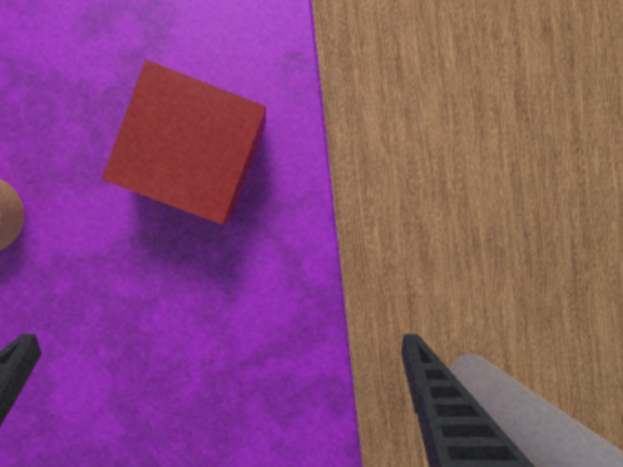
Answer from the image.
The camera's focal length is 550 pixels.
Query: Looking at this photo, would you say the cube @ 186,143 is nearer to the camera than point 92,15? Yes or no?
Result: Yes.
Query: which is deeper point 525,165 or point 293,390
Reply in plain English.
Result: It would be point 525,165.
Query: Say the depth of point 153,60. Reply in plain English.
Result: It's about 290 millimetres away.
